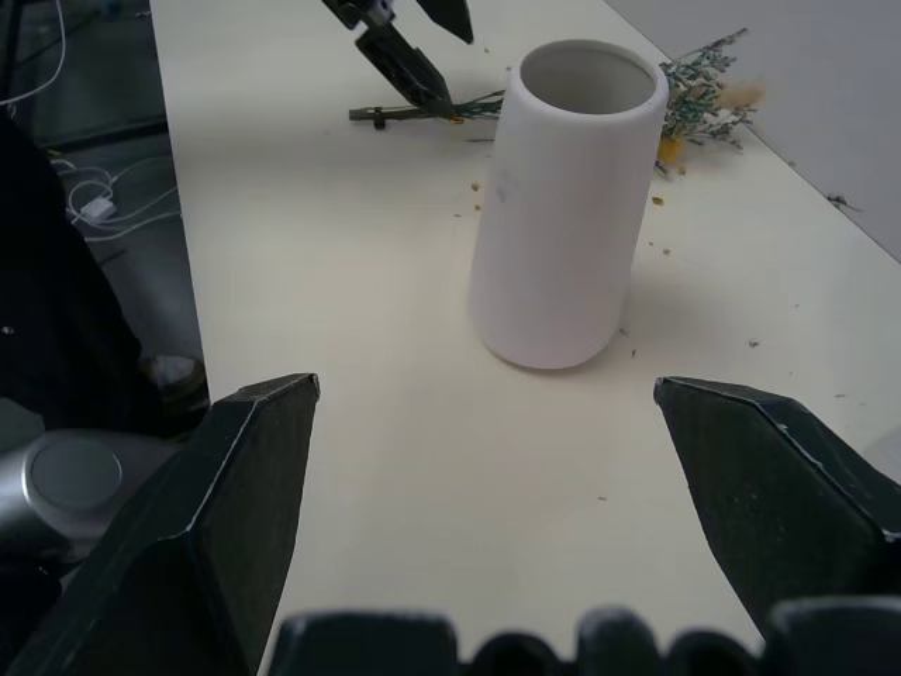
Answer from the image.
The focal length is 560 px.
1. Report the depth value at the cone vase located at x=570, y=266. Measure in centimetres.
23 centimetres
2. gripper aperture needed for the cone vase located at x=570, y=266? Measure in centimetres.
7 centimetres
